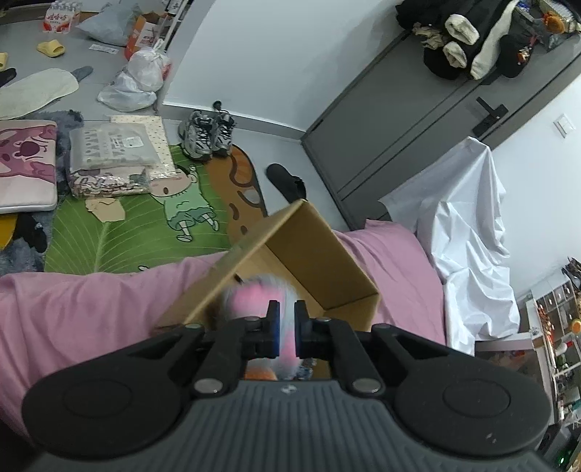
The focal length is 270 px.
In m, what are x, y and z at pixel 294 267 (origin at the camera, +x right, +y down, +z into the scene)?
(0.008, 0.032, 0.346)

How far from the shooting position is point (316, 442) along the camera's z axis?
1.66 inches

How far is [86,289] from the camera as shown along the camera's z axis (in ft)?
0.662

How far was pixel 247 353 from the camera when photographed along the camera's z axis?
9.2 centimetres

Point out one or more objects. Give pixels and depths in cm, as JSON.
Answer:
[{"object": "pink bed", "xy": [73, 309], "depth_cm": 18.1}, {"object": "open cardboard box", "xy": [320, 232], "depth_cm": 30.2}, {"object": "white sheet", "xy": [472, 236], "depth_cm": 73.4}]

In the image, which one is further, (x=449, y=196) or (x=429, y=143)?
(x=429, y=143)

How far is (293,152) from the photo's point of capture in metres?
1.465

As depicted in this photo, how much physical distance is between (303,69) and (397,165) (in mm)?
640

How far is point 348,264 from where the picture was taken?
1.013 feet

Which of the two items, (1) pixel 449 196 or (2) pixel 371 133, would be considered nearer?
(1) pixel 449 196

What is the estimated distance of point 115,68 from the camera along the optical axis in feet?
3.072

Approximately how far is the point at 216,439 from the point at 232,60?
118.1cm

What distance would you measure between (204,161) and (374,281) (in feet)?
2.686

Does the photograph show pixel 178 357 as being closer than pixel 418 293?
Yes

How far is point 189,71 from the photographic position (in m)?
0.863

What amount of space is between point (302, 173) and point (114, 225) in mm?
985

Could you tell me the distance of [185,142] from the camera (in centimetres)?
94.8

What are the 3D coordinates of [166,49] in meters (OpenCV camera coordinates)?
(-0.542, -0.862, 0.885)
